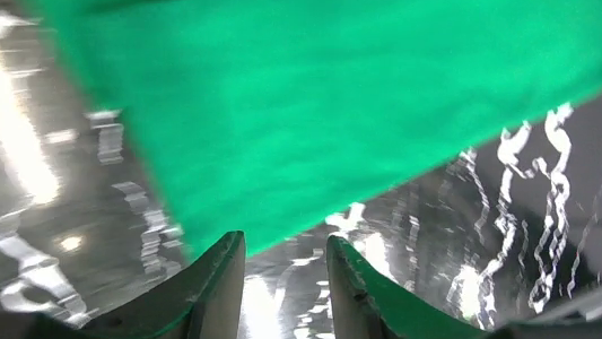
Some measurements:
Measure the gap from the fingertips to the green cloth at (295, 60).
9.6 cm, roughly.
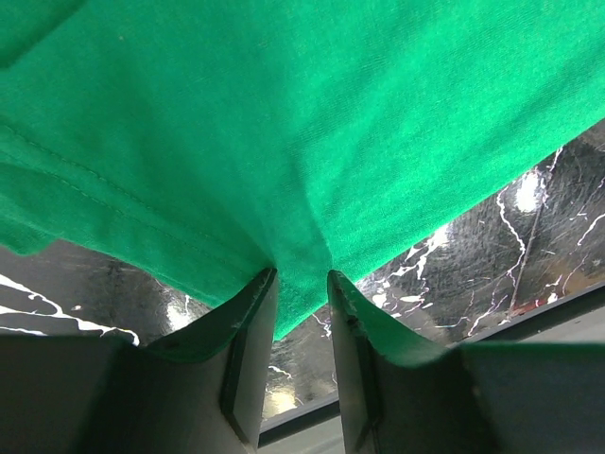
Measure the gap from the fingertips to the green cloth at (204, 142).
6.8 cm, roughly.
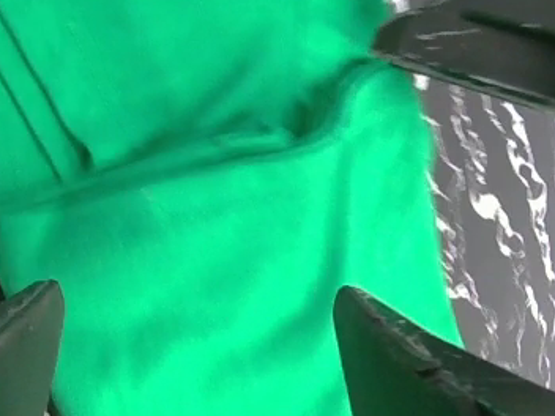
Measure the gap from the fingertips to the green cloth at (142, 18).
10.3 cm, roughly.
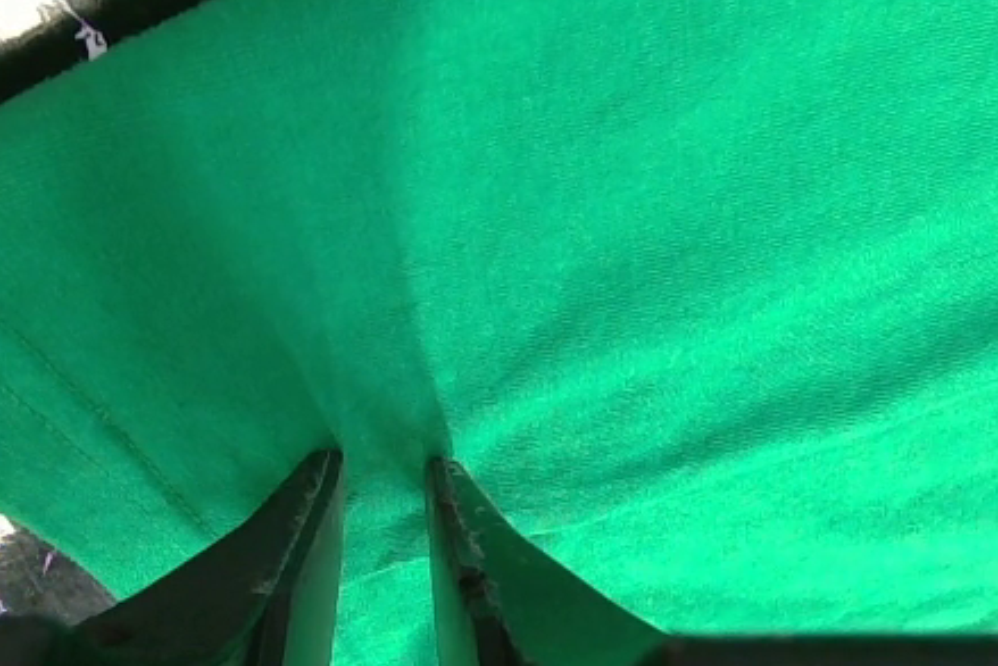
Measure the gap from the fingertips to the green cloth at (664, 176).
6.6 cm, roughly.
